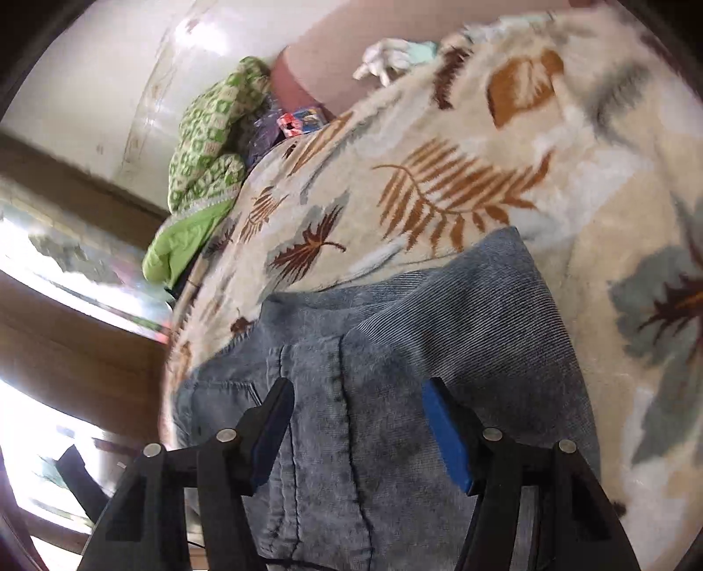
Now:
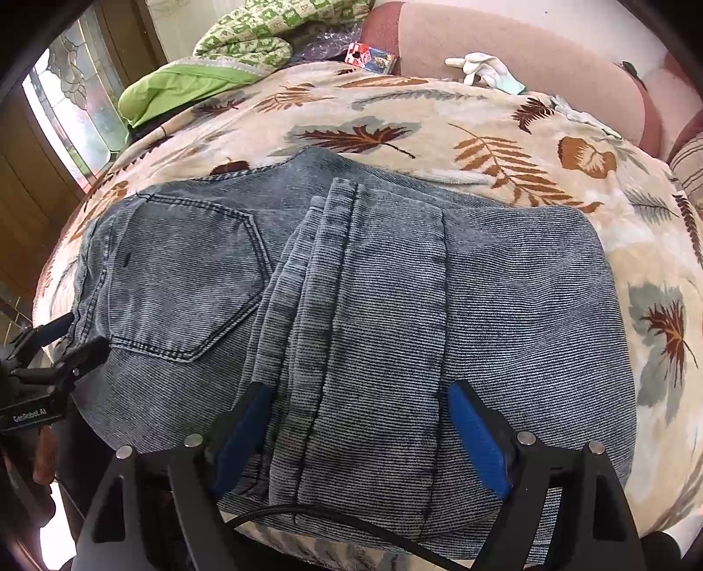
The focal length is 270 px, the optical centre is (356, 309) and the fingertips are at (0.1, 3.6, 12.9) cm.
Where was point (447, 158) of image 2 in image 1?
[373, 227]
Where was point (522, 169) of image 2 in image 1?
[449, 178]
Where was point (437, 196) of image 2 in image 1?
[354, 306]
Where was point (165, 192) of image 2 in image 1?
[202, 376]
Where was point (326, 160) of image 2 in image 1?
[275, 314]
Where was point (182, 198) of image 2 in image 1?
[211, 382]
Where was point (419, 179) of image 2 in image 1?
[344, 285]
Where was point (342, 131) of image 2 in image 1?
[296, 243]
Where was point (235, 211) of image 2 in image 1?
[241, 383]
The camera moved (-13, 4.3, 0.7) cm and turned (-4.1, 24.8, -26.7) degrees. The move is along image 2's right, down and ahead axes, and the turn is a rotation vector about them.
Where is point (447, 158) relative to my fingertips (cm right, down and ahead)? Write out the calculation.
In image 1: (373, 227)
Lens distortion: too large to triangulate
Depth ≈ 21.1 cm
Right of the camera ≈ 8.4 cm
Down from the camera ≈ -14.0 cm
Offset = (right, down, depth) - fingertips = (8.4, -14.0, 21.1) - (0.1, 3.6, 12.9) = (8.3, -17.6, 8.2) cm
If I closed now, would that point be between the fingertips? no
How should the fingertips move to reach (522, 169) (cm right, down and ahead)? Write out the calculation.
In image 1: (449, 178)
Lens distortion: too large to triangulate
Depth ≈ 20.4 cm
Right of the camera ≈ 16.5 cm
Down from the camera ≈ -13.9 cm
Offset = (right, down, depth) - fingertips = (16.5, -13.9, 20.4) - (0.1, 3.6, 12.9) = (16.4, -17.5, 7.5) cm
If I closed now, would that point be between the fingertips? no
